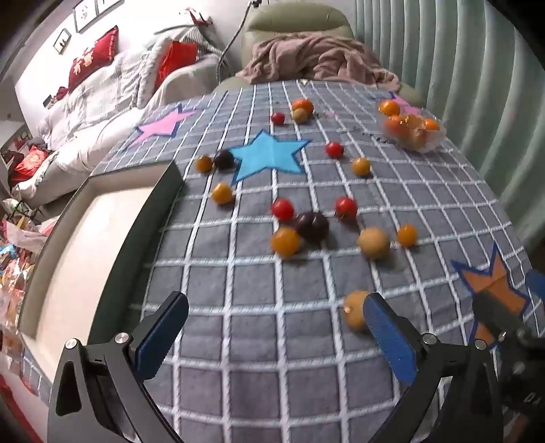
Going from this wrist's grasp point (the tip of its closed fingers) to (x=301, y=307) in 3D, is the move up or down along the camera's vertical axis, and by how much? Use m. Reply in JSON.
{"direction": "down", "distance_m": 0.020}

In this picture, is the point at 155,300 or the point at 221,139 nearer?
the point at 155,300

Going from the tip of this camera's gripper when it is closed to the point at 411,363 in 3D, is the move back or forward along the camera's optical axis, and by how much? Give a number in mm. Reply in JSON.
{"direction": "back", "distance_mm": 77}

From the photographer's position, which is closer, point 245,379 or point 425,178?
point 245,379

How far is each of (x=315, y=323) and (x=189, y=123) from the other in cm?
44.9

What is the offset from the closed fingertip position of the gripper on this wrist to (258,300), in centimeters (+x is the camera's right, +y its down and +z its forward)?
(-1.2, 1.6, 2.1)

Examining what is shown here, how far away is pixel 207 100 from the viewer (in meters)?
0.509

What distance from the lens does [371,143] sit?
1.015 feet

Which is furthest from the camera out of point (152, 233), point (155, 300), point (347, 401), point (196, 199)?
point (196, 199)

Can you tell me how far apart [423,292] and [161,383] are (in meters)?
0.223

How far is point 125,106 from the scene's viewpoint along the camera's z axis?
1.055 metres

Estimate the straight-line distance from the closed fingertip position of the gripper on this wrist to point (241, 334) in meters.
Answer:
0.044

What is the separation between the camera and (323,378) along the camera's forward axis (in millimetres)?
113

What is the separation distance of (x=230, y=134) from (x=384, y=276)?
0.320 m

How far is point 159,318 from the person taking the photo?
0.257ft

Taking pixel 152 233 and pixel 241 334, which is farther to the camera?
pixel 152 233

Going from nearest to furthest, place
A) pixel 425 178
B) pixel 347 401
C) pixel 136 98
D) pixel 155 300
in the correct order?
pixel 347 401
pixel 155 300
pixel 425 178
pixel 136 98

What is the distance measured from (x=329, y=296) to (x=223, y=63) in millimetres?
1563

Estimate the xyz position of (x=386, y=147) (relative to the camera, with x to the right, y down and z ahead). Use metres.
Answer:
(0.192, -0.147, 0.304)

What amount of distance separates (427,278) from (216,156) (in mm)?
273

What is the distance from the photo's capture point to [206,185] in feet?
0.787

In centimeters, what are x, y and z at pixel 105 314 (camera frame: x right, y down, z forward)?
(-13.8, 6.6, 12.0)

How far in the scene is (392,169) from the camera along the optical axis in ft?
0.853

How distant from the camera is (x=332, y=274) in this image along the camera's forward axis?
0.539 ft

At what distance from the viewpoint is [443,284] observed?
0.485ft

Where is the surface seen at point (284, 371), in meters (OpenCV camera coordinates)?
(0.006, 0.092, 0.118)

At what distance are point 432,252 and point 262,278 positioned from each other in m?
0.173
